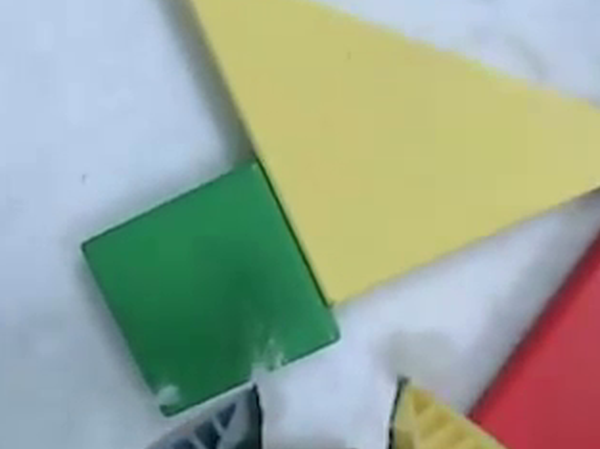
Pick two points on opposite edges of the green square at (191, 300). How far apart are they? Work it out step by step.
True size ≈ 3.6 cm
Endpoints: (121, 335), (300, 247)
Apparent size = √((300 − 121)² + (335 − 247)²) = 199 px
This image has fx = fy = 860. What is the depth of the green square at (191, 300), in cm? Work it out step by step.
Distance = focal length × true size / apparent size = 860 × 3.6 / 199 = 15.6 cm
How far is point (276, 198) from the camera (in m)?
0.15
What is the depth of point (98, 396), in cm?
16.7
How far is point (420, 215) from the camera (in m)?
0.15
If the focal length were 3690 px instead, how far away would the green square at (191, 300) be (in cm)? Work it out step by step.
Distance = focal length × true size / apparent size = 3690 × 3.6 / 199 = 66.8 cm
